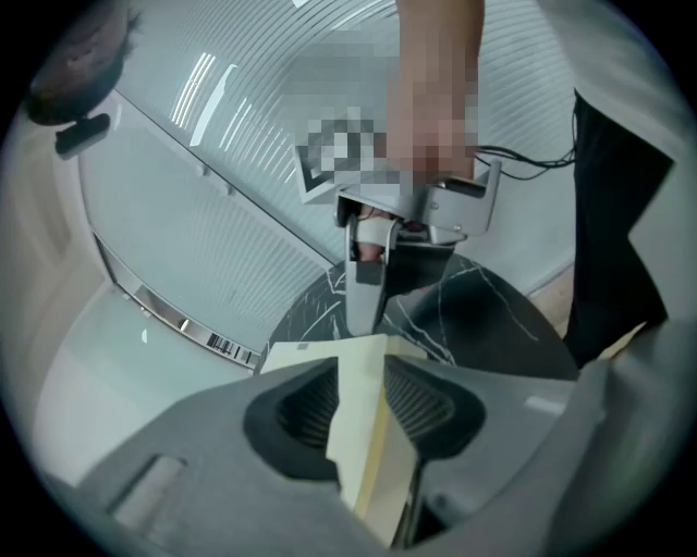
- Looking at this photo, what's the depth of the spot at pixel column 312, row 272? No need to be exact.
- 0.58 m
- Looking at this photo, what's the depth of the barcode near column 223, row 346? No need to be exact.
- 1.72 m
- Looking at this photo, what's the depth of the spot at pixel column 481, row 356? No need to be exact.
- 0.12 m
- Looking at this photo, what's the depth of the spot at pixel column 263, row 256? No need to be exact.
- 0.53 m
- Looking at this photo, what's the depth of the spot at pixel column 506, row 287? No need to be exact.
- 0.13 m
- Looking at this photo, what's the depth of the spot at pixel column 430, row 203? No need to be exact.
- 0.12 m
